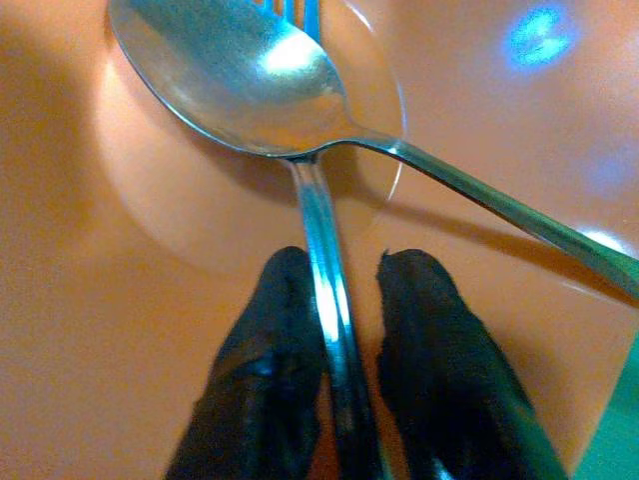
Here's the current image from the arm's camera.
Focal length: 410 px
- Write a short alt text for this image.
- Dark gripper fingers reach around the handle of a metal utensil lying crossed with another on an orange surface.
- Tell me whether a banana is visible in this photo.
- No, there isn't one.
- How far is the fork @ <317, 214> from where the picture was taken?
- Around 9.6 cm.
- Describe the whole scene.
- A shiny metal spoon lies across a fork on a smooth orange surface, with its bowl covering part of the fork's head. Two dark gripper fingers sit on either side of the fork's handle. Bright reflections show on the surface, and a green area is visible at the lower right.
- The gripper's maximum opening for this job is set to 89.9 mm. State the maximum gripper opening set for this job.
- The maximum gripper opening is set to 89.9 mm.
